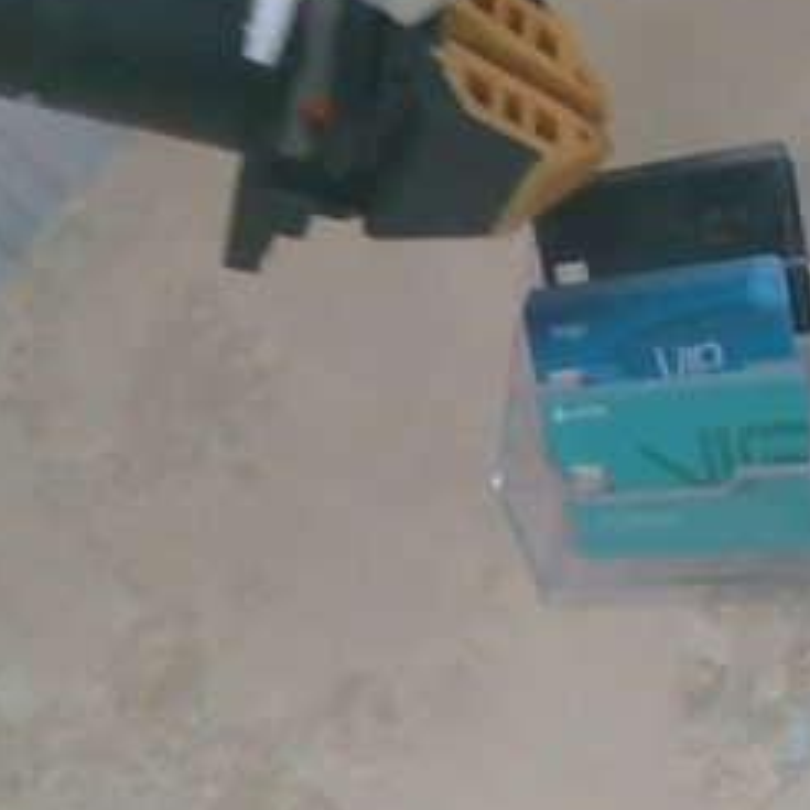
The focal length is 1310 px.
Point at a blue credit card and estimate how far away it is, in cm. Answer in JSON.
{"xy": [705, 319], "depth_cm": 39.5}
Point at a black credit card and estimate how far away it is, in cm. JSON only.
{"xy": [719, 203], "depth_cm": 40.2}
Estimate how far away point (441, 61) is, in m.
0.327
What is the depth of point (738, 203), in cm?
39.9
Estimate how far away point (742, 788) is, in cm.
36.2
